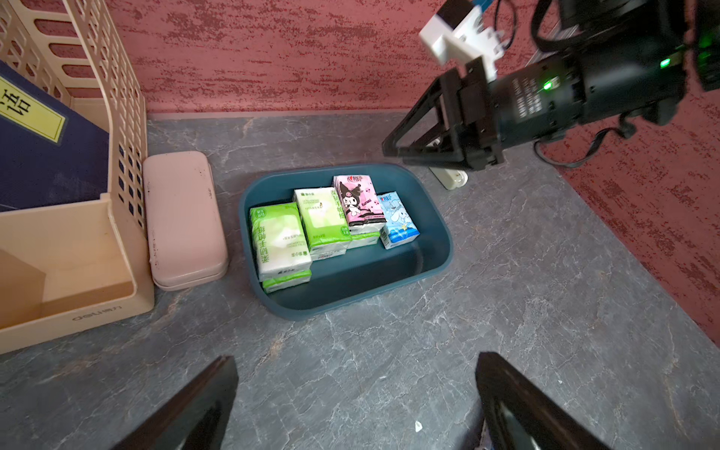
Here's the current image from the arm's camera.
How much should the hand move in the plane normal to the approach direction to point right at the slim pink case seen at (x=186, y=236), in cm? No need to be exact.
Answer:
left: 18, down: 5
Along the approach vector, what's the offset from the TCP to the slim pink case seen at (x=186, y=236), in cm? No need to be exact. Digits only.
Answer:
17
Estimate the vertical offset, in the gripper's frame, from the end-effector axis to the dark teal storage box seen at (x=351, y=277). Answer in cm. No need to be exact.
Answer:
down: 12
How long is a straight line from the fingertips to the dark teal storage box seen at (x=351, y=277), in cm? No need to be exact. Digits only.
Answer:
23
